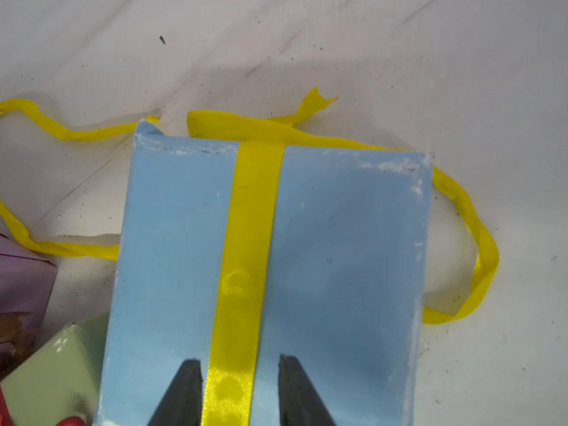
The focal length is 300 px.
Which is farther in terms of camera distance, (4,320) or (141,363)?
(4,320)

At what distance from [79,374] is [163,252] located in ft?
0.282

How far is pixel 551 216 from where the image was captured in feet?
0.610

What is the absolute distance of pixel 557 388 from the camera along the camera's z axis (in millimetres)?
181

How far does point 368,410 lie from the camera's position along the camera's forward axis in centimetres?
11.3

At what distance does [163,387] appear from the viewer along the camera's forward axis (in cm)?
12.4

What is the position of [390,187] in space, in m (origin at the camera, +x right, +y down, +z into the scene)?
(0.038, -0.009, 0.117)

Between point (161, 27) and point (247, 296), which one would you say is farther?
point (161, 27)

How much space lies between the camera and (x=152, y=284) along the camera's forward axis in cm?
12.6

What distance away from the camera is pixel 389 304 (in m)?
0.114

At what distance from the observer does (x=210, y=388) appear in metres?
0.119

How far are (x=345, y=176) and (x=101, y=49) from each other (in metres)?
0.235

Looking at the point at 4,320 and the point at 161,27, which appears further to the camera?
the point at 161,27

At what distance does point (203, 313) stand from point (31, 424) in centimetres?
12.6

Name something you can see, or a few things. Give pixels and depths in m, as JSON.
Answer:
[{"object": "light blue gift box", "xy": [330, 245], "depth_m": 0.117}]

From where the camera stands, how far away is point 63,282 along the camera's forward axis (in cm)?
21.5

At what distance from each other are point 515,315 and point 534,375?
2.9 cm

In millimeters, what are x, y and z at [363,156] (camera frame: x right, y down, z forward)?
(29, -20, 119)
